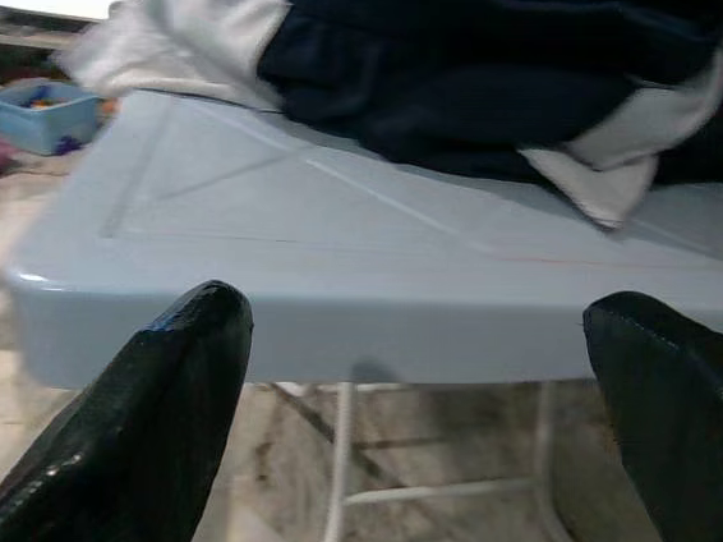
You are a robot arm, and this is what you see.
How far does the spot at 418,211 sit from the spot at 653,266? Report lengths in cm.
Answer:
around 11.3 centimetres
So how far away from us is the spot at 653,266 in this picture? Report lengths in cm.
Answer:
around 23.6 centimetres
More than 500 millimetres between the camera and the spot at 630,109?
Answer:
nope
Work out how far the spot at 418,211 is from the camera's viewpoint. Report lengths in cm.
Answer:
around 24.6 centimetres
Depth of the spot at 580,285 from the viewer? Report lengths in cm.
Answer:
around 21.0 centimetres
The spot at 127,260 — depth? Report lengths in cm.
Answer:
around 18.3 centimetres
